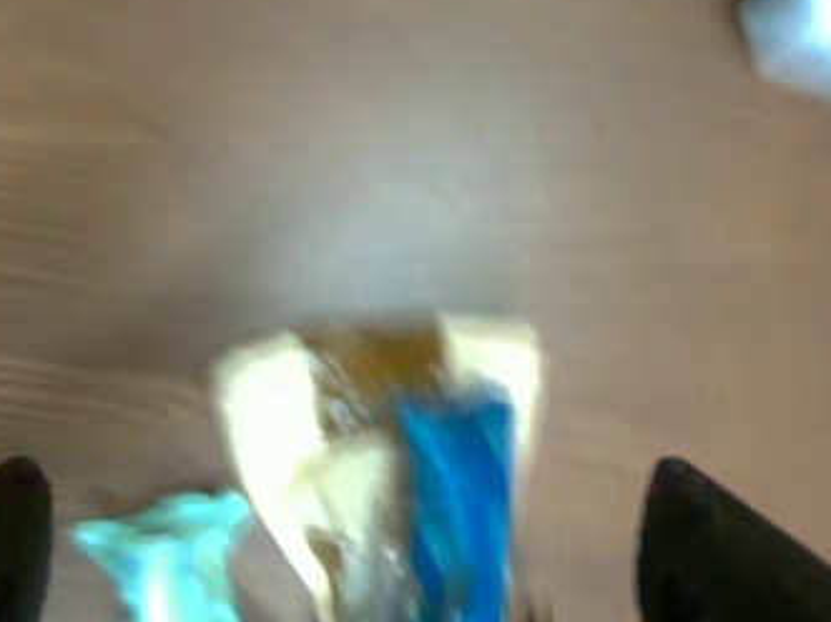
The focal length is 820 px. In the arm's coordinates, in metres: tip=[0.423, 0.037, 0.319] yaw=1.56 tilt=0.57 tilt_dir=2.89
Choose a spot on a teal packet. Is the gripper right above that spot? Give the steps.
Teal packet: pixel (159, 550)
Spot straight below the gripper: (236, 342)
Offset right in the image ≈ -0.035 m
Offset up in the image ≈ -0.091 m
Image right, in the arm's axes = (cos(yaw), sin(yaw)) = (cos(1.56), sin(1.56)) = (0.011, 1.000)
Image up, in the arm's axes = (-sin(yaw), cos(yaw)) = (-1.000, 0.011)
Move = offset right × image right + offset up × image up = -0.035 × (0.011, 1.000) + (-0.091) × (-1.000, 0.011) = (0.091, -0.036) m
Goal = tip + move = (0.423, 0.037) + (0.091, -0.036) = (0.514, 0.001) m
Distance to move = √(0.091² + (-0.036)²) = 0.098 m
Lined up (within 0.02 m)? 0.098 ≥ 0.02, so no
